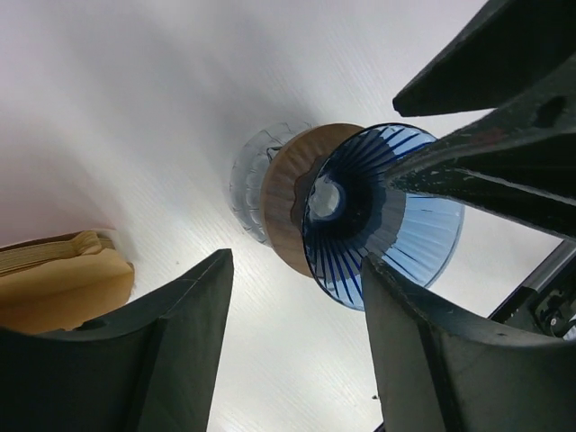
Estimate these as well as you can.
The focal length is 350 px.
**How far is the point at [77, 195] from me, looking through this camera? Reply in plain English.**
10 inches from the camera.

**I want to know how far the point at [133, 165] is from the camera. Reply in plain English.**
The camera is 11 inches from the point at [133, 165].

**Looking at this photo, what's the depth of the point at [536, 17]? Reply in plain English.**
Roughly 5 inches from the viewpoint.

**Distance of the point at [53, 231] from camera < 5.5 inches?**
No.

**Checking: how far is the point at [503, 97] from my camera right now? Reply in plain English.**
The camera is 6 inches from the point at [503, 97].

